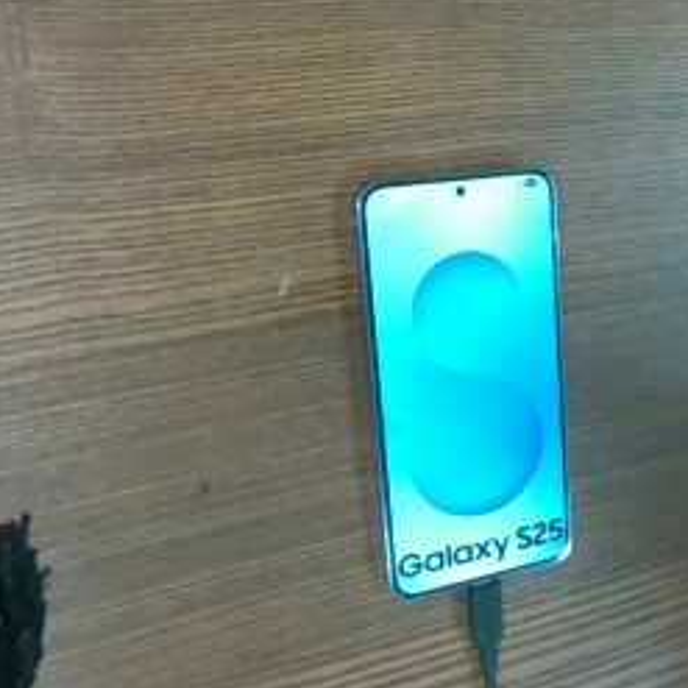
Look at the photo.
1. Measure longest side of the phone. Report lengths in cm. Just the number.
14.3
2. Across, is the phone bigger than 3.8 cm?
Yes
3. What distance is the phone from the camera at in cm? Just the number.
30.5
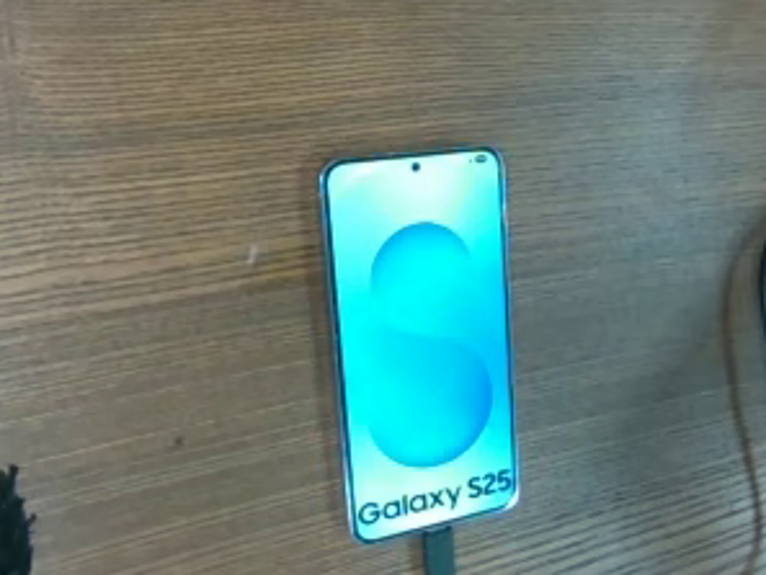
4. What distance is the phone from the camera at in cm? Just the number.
30.5
